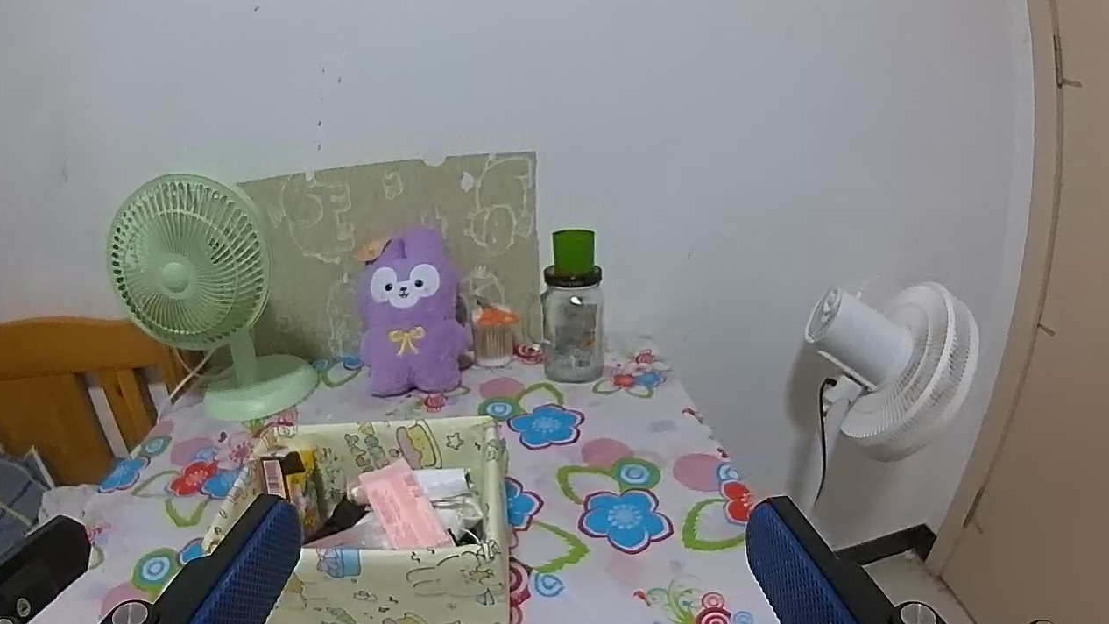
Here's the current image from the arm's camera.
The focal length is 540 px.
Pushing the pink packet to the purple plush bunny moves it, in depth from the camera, farther
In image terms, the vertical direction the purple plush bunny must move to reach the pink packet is down.
